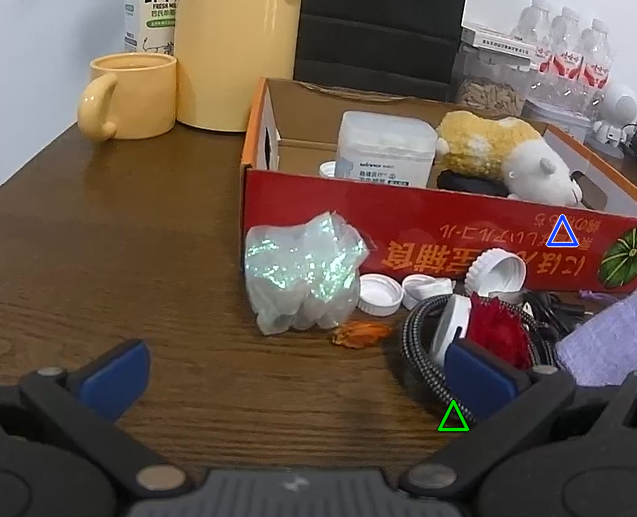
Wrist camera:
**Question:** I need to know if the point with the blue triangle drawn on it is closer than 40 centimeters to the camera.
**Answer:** yes

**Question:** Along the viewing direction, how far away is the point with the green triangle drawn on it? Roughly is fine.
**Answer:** Estimated at 21 centimeters.

